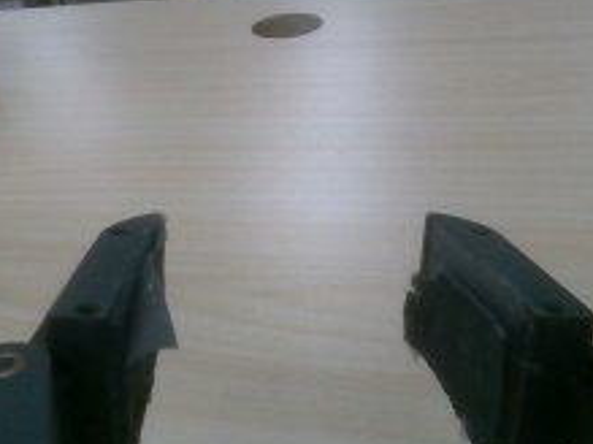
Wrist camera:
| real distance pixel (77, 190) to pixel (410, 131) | 16 cm |
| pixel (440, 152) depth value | 28 cm |
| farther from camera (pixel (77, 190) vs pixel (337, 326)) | pixel (77, 190) |
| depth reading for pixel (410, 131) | 29 cm |
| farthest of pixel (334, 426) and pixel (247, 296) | pixel (247, 296) |
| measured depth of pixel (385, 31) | 40 cm |
